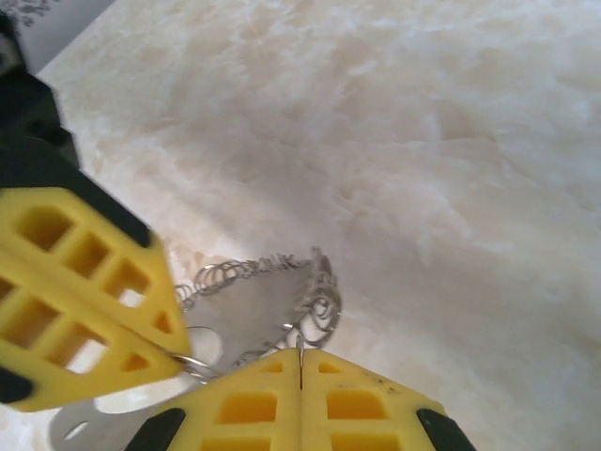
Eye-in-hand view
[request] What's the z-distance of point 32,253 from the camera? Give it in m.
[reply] Depth: 0.084 metres.
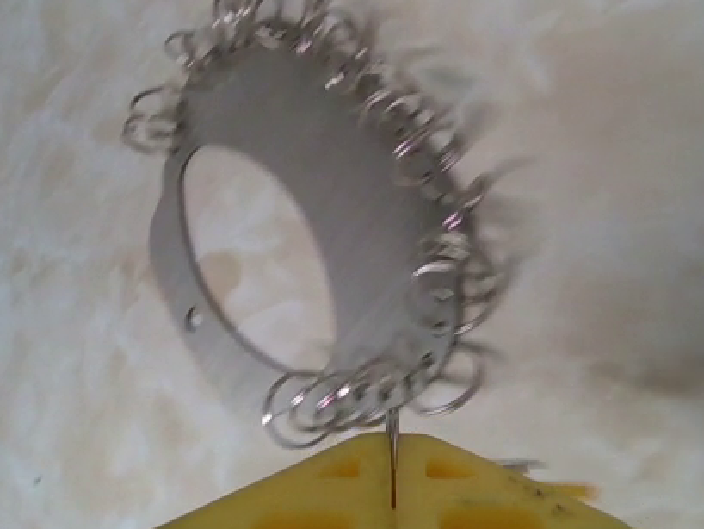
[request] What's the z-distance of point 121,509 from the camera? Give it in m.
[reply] Depth: 0.270 metres.
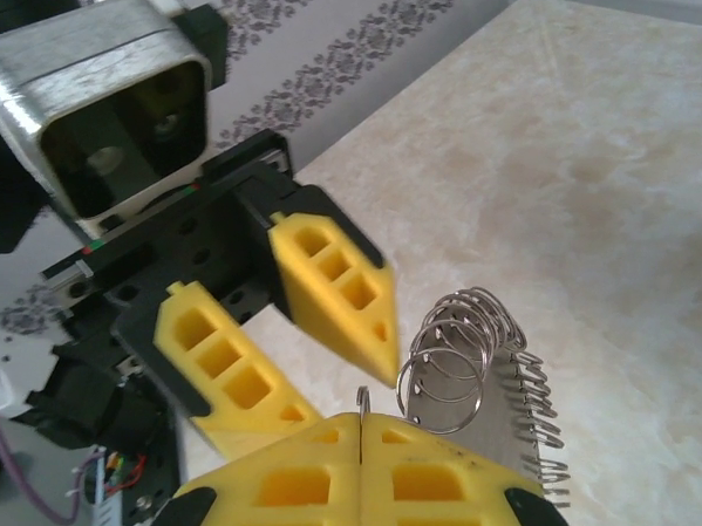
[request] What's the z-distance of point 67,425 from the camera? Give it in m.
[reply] Depth: 0.434 metres.
